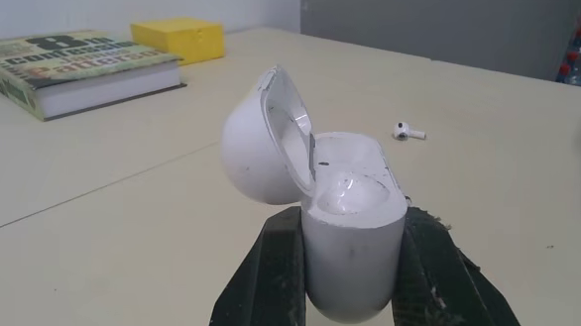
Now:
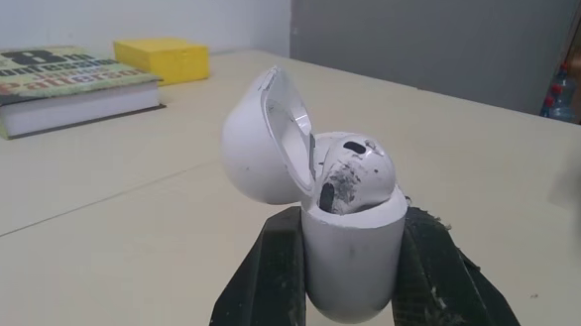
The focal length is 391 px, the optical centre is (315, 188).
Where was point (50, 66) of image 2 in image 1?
[74, 50]
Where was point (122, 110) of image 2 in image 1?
[145, 90]
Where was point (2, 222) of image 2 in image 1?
[52, 194]
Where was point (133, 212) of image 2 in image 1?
[168, 183]
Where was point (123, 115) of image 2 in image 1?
[147, 95]
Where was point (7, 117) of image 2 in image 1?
[41, 100]
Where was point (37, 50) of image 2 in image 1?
[58, 35]
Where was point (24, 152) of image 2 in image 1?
[60, 132]
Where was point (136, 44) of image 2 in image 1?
[152, 25]
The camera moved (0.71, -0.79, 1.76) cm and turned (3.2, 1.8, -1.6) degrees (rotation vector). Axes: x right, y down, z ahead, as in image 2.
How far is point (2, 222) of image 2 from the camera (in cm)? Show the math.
Same point in image 1: (52, 194)
Lens distortion: small
Corrected for the turn = (52, 194) rotated by (-3.2, -1.8, 1.6) degrees = (33, 209)
Disparity in x = 33 - 2 = 31 px
Pixels from centre = 33 - 315 = -282 px
Depth = (focal length × move right - pixels from centre × move ahead) / disparity = (391 × 0.71 - (-282) × 1.76) / 31 = (277.61 - (-496.32)) / 31 = 773.93 / 31 = 25.0 cm
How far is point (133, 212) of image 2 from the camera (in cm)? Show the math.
Same point in image 1: (168, 183)
Lens distortion: small
Corrected for the turn = (168, 183) rotated by (-3.2, -1.8, 1.6) degrees = (154, 201)
Disparity in x = 154 - 133 = 21 px
Pixels from centre = 154 - 315 = -161 px
Depth = (focal length × move right - pixels from centre × move ahead) / disparity = (391 × 0.71 - (-161) × 1.76) / 21 = (277.61 - (-283.36)) / 21 = 560.97 / 21 = 26.7 cm
